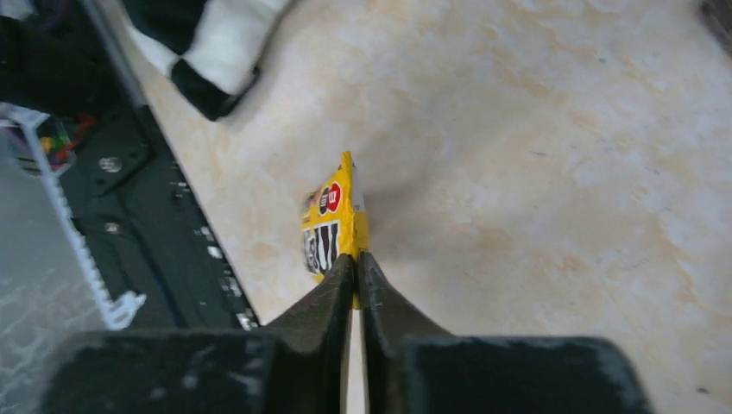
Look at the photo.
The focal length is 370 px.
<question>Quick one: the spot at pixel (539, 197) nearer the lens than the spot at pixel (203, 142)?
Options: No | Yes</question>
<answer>Yes</answer>
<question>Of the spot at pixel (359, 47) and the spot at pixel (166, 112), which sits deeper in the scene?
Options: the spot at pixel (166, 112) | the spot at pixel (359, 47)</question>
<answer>the spot at pixel (166, 112)</answer>
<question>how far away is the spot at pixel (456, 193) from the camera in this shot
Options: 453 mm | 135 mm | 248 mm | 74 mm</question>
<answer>248 mm</answer>
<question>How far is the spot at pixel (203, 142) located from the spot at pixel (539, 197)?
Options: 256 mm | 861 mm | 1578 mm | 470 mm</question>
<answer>256 mm</answer>
